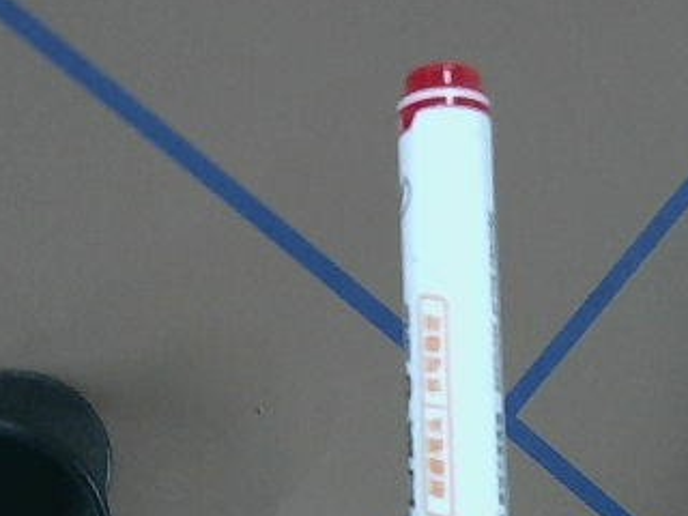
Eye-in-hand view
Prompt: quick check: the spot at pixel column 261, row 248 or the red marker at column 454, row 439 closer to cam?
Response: Closer: the red marker at column 454, row 439

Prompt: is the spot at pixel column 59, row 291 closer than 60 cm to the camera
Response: yep

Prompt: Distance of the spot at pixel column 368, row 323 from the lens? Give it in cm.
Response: Approximately 44 cm.

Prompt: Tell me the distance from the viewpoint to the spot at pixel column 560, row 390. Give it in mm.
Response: Roughly 456 mm.

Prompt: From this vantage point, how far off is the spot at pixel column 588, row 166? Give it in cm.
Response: It's roughly 45 cm from the lens.

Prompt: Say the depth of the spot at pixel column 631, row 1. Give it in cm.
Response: The camera is 45 cm from the spot at pixel column 631, row 1.

